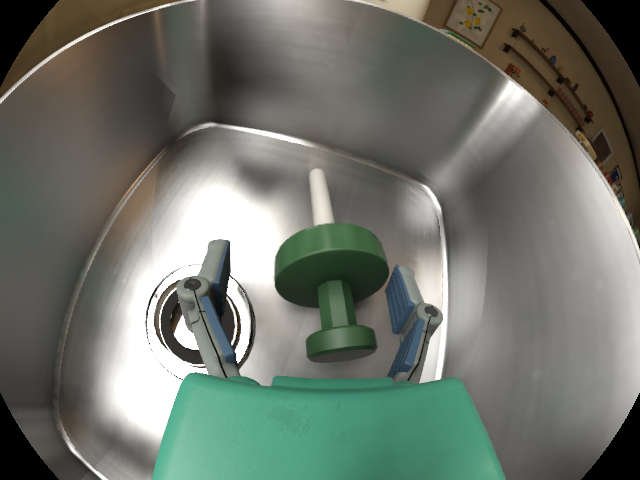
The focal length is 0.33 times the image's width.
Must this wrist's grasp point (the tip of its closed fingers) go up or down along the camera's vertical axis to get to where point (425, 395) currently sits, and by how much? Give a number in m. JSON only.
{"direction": "down", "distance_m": 0.017}

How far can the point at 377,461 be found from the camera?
0.074ft

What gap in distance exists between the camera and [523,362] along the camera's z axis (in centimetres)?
7.3

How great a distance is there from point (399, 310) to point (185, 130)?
30.2cm

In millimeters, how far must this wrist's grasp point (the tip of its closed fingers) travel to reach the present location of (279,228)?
67

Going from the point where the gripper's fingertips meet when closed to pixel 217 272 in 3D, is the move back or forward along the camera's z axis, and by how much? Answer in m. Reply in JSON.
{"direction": "back", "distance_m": 0.036}

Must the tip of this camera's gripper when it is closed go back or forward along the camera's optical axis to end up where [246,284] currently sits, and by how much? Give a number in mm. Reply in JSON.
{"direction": "forward", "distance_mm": 25}

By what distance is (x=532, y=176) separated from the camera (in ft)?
0.336

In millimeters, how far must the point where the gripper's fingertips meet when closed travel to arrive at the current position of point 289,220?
71

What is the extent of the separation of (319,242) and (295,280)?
0.091 ft

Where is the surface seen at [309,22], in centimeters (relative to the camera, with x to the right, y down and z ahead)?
(-0.9, -19.4, 12.0)

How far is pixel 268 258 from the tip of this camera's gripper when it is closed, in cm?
5.2

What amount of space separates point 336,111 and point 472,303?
22.4 cm

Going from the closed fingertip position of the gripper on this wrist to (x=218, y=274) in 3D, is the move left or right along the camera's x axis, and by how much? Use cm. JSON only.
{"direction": "left", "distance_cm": 4.2}

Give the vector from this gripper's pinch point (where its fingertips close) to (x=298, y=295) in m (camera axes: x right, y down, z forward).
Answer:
(-0.009, 0.014, 0.003)

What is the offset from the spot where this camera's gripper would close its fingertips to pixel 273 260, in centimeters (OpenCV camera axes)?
(-3.2, -0.4, 3.8)

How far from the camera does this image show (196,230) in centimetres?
16.1

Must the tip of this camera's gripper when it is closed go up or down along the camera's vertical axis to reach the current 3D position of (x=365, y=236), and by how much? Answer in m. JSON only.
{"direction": "up", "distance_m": 0.022}

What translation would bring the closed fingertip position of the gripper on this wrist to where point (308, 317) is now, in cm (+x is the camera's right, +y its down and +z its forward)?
(-0.4, 3.6, 2.2)

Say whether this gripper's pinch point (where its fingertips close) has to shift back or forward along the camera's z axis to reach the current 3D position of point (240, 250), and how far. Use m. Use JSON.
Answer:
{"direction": "forward", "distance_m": 0.036}
